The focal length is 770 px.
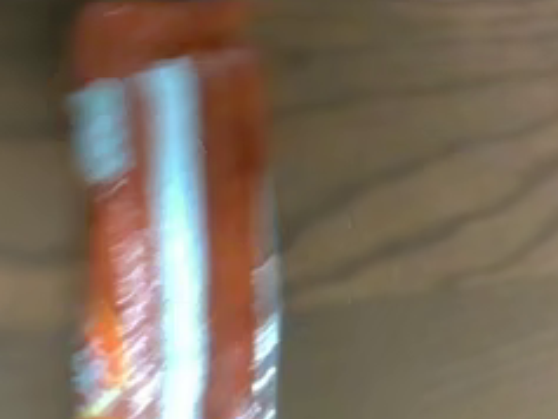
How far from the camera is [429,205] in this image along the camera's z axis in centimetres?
25.5

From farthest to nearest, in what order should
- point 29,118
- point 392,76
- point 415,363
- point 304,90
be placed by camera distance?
point 415,363, point 392,76, point 304,90, point 29,118

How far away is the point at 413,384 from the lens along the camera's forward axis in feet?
0.876

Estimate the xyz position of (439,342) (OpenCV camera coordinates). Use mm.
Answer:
(52, 45, 271)

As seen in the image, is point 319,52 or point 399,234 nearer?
point 319,52

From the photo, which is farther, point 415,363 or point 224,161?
point 415,363

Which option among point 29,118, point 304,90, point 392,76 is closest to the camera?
point 29,118

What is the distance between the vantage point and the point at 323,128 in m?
0.221

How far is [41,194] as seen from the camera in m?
0.169

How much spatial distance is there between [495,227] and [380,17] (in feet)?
0.295

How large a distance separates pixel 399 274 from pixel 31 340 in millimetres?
123

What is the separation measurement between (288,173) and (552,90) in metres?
0.114

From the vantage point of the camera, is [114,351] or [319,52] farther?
[319,52]

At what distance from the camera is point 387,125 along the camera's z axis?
0.237 metres

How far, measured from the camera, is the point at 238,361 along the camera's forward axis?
186mm

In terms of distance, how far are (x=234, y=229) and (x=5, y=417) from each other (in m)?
0.071

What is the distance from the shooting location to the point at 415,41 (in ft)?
0.782

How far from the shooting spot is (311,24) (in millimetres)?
212

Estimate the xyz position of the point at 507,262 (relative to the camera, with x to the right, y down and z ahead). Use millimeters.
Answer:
(77, 19, 287)

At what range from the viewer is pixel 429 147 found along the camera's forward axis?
0.250 metres

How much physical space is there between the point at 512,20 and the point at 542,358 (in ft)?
0.422

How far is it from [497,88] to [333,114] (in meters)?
0.070

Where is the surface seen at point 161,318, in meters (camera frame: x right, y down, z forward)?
(-0.026, 0.025, 0.169)
